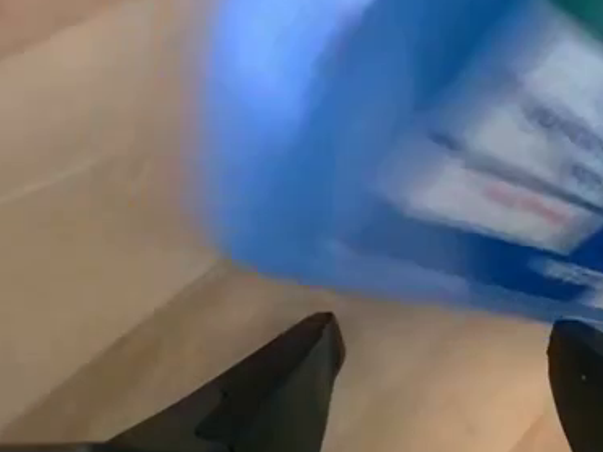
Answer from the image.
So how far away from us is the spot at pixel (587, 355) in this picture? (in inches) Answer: 3.1 inches.
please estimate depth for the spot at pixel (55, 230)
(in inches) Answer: I'd say 3.6 inches.
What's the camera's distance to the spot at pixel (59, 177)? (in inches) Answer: It's roughly 3.6 inches from the lens.
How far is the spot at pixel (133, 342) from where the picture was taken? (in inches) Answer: About 3.8 inches.
